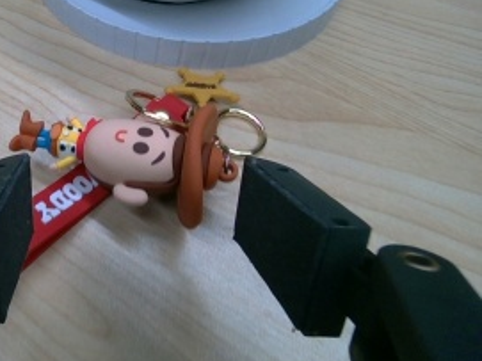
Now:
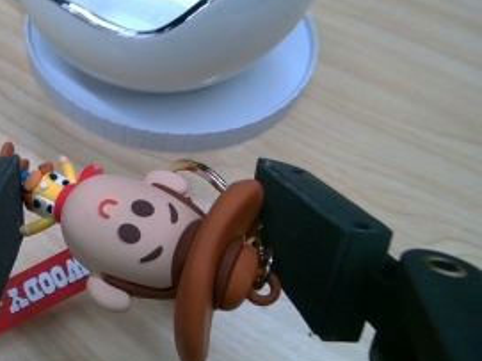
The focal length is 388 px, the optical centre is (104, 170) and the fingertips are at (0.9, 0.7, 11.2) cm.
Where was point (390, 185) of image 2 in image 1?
[451, 85]
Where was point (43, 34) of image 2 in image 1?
out of view
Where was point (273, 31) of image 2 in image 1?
out of view
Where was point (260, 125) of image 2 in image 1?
[304, 31]
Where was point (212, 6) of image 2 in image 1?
out of view
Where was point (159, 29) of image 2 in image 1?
out of view
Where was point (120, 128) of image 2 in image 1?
[152, 42]
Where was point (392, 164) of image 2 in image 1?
[449, 65]
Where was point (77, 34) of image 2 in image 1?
out of view
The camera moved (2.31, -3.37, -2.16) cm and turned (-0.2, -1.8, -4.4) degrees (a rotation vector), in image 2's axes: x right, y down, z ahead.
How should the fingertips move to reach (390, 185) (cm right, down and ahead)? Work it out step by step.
Same point in image 1: (451, 85)
Lens distortion: small
Corrected for the turn = (451, 85) rotated by (0.2, 1.8, 4.4) degrees = (480, 109)
Shift in x = 480 - 390 = 90 px
Pixels from centre = 480 - 104 = 376 px
Depth = (focal length * move right - pixels from centre * move ahead) / shift = (388 * 2.31 - 376 * (-2.16)) / 90 = (896.28 - (-812.16)) / 90 = 1708.44 / 90 = 19.0 cm
Right of the camera ≈ 14.2 cm
Down from the camera ≈ 0.8 cm
Offset = (right, down, depth) - fingertips = (14.2, 0.8, 19.0) - (0.9, 0.7, 11.2) = (13.3, 0.1, 7.8) cm
Would closing now pinch that exact spot? no
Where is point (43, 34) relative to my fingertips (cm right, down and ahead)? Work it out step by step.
Same point in image 1: out of view, so can't triangulate
Depth by eye ≈ 16.7 cm
Right of the camera = (x - centre x) * depth / focal length = (43 - 104) * 16.7 / 388 = -2.6 cm
Down from the camera = (y - centre y) * depth / focal length = (34 - 170) * 16.7 / 388 = -5.9 cm
Offset = (right, down, depth) - fingertips = (-2.6, -5.9, 16.7) - (0.9, 0.7, 11.2) = (-3.5, -6.6, 5.5) cm
Would closing now pinch that exact spot? no
